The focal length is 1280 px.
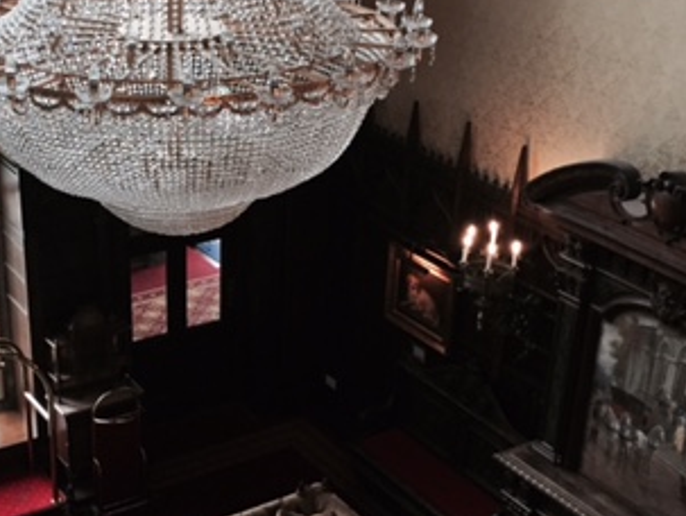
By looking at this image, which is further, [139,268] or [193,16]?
[139,268]

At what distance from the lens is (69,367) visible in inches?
398

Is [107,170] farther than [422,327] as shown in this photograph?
No

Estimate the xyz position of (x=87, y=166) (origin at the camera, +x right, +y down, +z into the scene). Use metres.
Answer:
(-0.93, -0.33, 4.58)

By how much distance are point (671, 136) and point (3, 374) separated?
5.73 meters

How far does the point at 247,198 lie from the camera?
4.95 m

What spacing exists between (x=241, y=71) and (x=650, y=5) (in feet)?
14.4

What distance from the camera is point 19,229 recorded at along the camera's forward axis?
9816 millimetres

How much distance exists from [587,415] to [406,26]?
4170 millimetres

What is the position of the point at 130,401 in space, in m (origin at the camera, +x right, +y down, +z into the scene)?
(-1.71, 1.15, 10.11)

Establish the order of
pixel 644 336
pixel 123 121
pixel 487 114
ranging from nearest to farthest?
pixel 123 121, pixel 644 336, pixel 487 114

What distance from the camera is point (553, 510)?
343 inches

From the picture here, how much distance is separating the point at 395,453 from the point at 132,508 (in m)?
2.24

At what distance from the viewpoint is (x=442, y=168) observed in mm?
9958

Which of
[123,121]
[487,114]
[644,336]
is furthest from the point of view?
[487,114]

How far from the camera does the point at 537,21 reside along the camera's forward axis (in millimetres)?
8981

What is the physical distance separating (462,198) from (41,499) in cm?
411

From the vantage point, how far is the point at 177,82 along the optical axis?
4360 mm

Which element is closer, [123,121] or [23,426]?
[123,121]

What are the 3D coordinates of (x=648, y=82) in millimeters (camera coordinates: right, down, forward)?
(1901, -1091, 8301)

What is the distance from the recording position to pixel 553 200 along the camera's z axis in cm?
820

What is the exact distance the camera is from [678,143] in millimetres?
8183

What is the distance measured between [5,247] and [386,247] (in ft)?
10.3
